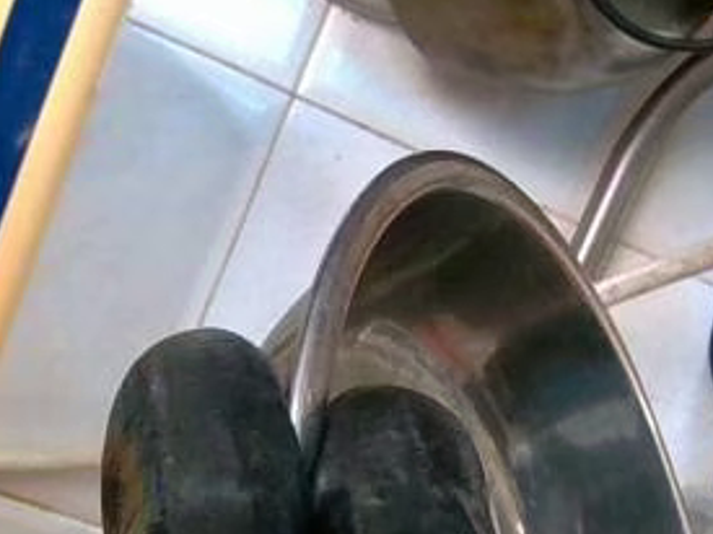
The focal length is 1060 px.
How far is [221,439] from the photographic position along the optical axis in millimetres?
81

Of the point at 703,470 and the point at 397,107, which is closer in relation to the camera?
the point at 397,107

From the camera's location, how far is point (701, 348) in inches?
24.13

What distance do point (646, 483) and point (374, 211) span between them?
0.136m

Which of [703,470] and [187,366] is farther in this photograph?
[703,470]

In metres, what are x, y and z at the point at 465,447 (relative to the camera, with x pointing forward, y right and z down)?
(0.098, 0.010, 0.017)

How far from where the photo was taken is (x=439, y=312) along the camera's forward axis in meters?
0.209

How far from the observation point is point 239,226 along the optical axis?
521 mm

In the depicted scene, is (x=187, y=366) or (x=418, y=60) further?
(x=418, y=60)

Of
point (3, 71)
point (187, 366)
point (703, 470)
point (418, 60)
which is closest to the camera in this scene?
point (187, 366)

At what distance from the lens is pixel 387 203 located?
13.8 centimetres

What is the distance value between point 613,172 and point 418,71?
0.114 metres

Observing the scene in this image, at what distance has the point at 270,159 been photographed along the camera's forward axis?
1.716 feet

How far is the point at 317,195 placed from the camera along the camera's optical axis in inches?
21.01

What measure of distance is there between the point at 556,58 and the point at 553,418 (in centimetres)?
28.0

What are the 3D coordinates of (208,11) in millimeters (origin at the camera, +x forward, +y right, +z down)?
(502, -71, -120)

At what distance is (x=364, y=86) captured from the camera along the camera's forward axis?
53.3 centimetres

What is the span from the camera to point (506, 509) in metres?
0.231

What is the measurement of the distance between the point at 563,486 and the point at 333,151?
1.046 ft

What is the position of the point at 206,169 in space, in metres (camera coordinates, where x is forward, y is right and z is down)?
(0.512, -0.074, -0.047)

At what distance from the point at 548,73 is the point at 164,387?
426 millimetres

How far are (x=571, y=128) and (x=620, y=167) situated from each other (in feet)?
0.106

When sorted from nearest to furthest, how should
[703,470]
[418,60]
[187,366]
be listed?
[187,366] → [418,60] → [703,470]
